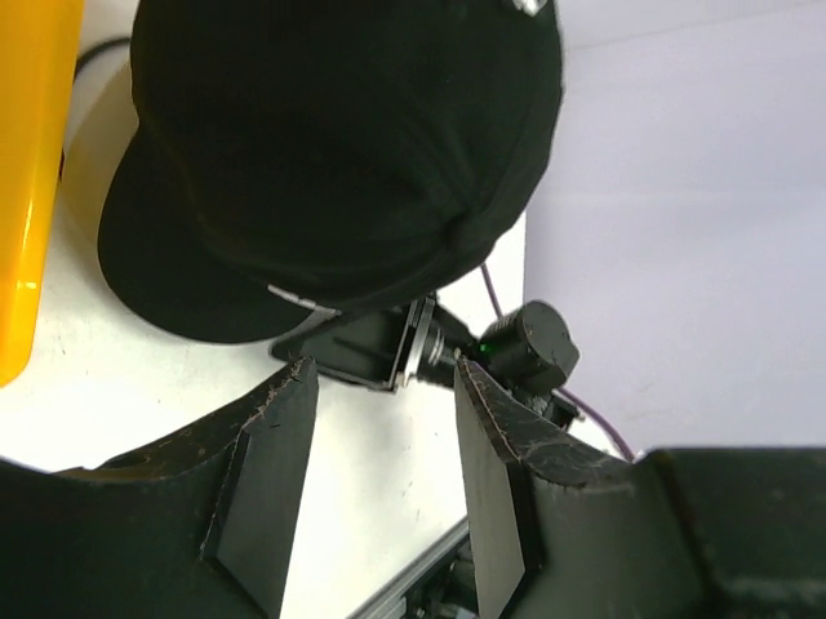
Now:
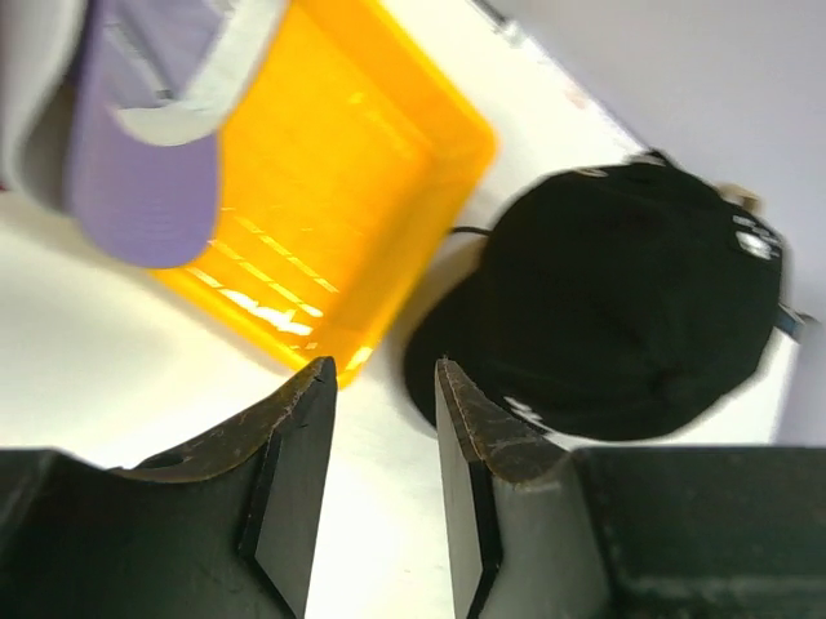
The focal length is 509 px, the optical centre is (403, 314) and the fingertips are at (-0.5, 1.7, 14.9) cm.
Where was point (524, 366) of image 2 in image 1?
[271, 255]
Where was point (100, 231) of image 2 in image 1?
out of view
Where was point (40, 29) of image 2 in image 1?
out of view
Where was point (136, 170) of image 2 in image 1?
out of view
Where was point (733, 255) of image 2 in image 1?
[504, 24]
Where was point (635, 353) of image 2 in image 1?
[411, 206]
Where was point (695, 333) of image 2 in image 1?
[480, 153]
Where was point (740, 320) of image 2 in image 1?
[528, 118]
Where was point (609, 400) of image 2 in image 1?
[393, 271]
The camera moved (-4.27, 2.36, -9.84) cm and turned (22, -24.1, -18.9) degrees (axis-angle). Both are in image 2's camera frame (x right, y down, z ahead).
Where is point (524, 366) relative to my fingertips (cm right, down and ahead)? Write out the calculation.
Same point in image 1: (271, 255)
Lens distortion: small
With the camera's turn undone = (271, 255) rotated by (-22, 24.1, 18.9) degrees = (480, 449)
Parallax in y = 449 - 366 = 83 px
Pixels from centre = 449 - 314 = 135 px
Depth = (focal length * move down - pixels from centre * move ahead) / parallax = (509 * 2.36 - 135 * (-9.84)) / 83 = (1201.24 - (-1328.4)) / 83 = 2529.64 / 83 = 30.5 cm
Right of the camera = (x - centre x) * depth / focal length = (524 - 403) * 30.5 / 509 = 7.3 cm
Down from the camera = (y - centre y) * depth / focal length = (366 - 314) * 30.5 / 509 = 3.1 cm
Offset = (right, down, depth) - fingertips = (7.3, 3.1, 30.5) - (-0.5, 1.7, 14.9) = (7.8, 1.4, 15.6) cm
Would the fingertips close on that exact spot? no
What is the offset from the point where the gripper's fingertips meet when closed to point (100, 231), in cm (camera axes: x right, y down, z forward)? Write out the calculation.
Same point in image 1: out of view, so can't triangulate
Depth ≈ 24.7 cm
Right of the camera ≈ -14.9 cm
Down from the camera ≈ -4.1 cm
Offset = (right, down, depth) - fingertips = (-14.9, -4.1, 24.7) - (-0.5, 1.7, 14.9) = (-14.4, -5.8, 9.8) cm
Would the fingertips close on that exact spot? no
